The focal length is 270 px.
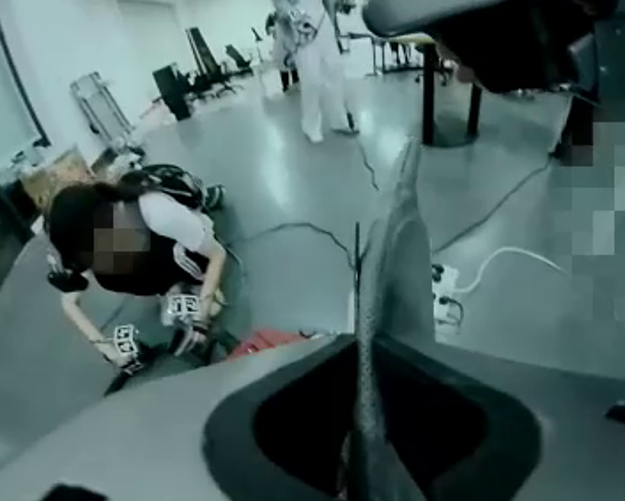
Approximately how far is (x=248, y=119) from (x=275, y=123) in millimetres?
472

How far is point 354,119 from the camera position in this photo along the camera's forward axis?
7.121 feet

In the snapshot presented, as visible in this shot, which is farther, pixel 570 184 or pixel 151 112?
pixel 151 112

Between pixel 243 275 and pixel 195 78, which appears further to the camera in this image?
pixel 195 78

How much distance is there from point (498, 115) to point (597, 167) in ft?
3.067

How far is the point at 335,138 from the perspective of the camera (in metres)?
1.981

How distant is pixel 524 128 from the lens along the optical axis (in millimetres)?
1497

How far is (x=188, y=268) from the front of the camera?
92.5 cm

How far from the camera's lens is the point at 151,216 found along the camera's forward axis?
79.5 cm

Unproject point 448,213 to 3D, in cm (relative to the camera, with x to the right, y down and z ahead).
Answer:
(65.8, -16.8, 117.4)

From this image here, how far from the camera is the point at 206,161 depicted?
7.159 ft

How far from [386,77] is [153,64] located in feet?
13.710

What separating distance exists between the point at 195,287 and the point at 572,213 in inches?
69.78

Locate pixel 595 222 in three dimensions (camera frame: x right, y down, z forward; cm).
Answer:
(137.0, -7.6, 86.7)

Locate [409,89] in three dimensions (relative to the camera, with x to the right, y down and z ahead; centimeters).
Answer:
(106.8, -182.4, 253.0)

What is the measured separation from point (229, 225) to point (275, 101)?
238.6cm

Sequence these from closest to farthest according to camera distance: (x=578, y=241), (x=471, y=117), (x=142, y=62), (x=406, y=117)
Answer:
(x=578, y=241)
(x=471, y=117)
(x=406, y=117)
(x=142, y=62)

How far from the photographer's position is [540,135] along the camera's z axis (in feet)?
4.578

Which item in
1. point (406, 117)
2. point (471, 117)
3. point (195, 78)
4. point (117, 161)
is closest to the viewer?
point (471, 117)

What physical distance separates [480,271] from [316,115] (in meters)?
1.625

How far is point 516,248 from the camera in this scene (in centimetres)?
94.9

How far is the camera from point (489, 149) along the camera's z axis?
4.646 ft

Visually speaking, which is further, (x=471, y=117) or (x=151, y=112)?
(x=151, y=112)
